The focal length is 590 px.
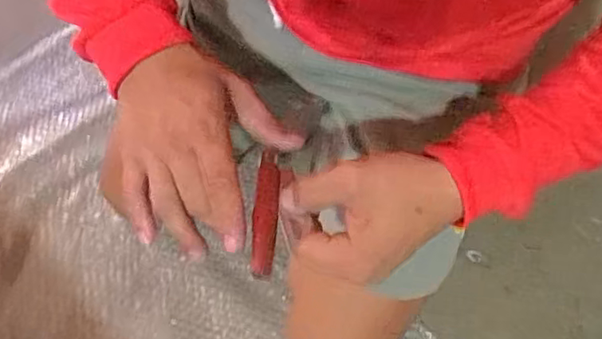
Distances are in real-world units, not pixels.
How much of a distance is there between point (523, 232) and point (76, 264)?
0.564 m

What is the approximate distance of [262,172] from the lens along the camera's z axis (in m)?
0.412

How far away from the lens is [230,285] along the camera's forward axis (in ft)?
2.398

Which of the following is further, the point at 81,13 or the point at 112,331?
the point at 112,331

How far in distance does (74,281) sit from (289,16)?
16.94 inches

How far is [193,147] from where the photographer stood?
39.0 centimetres

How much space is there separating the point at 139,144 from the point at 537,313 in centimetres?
52.4

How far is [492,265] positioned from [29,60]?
753 millimetres

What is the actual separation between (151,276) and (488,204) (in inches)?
19.41

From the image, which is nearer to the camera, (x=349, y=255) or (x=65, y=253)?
(x=349, y=255)

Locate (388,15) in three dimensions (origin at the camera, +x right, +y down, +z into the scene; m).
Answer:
(0.075, -0.131, 0.498)

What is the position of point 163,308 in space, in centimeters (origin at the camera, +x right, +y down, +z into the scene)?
(-16.2, 16.5, 72.2)

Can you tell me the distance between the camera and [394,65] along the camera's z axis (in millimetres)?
548

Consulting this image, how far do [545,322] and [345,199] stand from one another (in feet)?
1.482

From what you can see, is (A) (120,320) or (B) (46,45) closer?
(A) (120,320)

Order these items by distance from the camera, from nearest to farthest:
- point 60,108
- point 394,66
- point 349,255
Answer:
1. point 349,255
2. point 394,66
3. point 60,108

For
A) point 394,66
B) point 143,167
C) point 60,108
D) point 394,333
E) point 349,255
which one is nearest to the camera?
point 349,255

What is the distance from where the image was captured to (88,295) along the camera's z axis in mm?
740

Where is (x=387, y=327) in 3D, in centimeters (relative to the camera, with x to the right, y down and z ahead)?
(9.7, 17.4, 65.8)

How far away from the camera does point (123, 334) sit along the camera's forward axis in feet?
2.331

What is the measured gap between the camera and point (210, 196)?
1.267ft

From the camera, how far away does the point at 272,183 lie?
40.7 centimetres

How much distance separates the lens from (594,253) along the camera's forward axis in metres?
0.738
